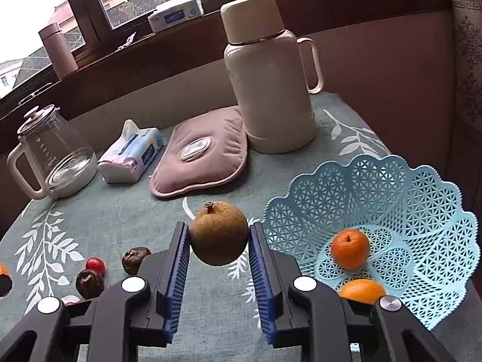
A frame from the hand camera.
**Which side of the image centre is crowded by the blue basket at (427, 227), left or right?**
Right.

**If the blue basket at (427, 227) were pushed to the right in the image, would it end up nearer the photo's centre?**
No.

